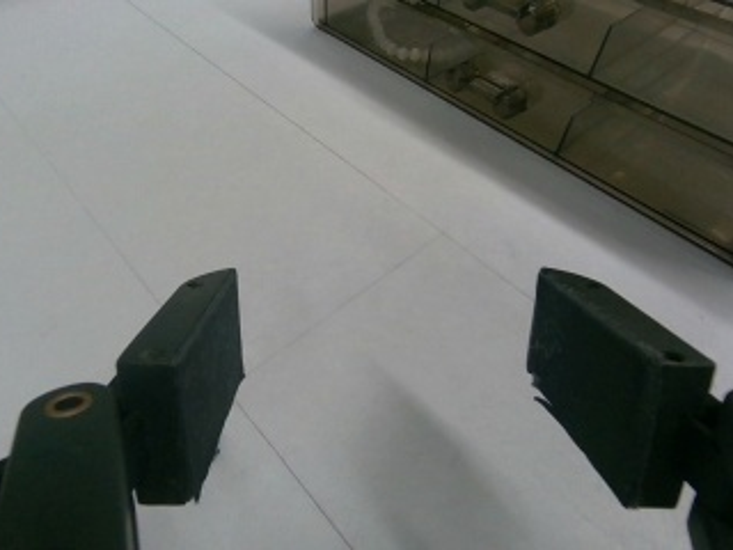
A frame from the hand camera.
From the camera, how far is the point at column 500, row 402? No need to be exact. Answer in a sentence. The point at column 500, row 402 sits about 14 cm away.
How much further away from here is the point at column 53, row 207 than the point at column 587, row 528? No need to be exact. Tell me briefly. About 6 cm.
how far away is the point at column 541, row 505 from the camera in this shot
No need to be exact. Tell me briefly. Around 13 cm.
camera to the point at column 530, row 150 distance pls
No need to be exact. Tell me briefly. 21 cm, roughly.
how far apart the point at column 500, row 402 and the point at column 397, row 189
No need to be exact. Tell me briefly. Roughly 9 cm.
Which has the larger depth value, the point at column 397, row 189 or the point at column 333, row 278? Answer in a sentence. The point at column 397, row 189, it's more distant.
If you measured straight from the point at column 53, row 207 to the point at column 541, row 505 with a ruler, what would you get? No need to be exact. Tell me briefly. Looks like 19 cm.
